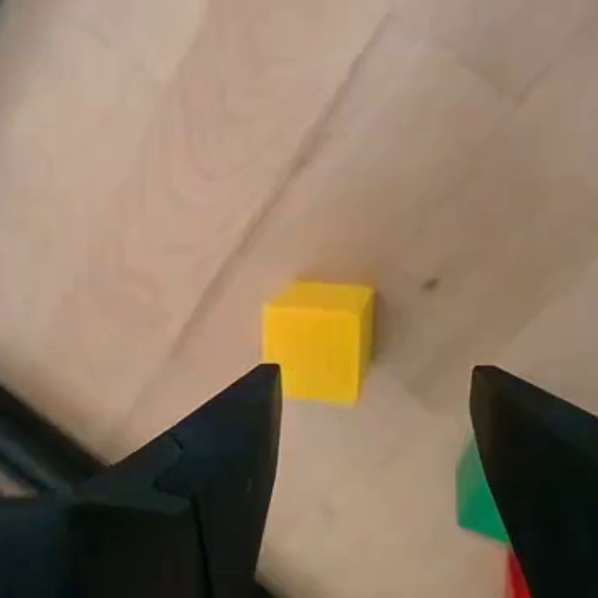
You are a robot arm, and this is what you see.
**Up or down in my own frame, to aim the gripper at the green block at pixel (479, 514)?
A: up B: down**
B

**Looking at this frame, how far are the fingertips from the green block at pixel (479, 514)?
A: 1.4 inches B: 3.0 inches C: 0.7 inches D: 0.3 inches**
B

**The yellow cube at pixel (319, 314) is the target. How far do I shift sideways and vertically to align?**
0.5 inches left, then 0.1 inches up

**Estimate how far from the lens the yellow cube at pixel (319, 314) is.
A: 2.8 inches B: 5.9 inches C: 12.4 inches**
B

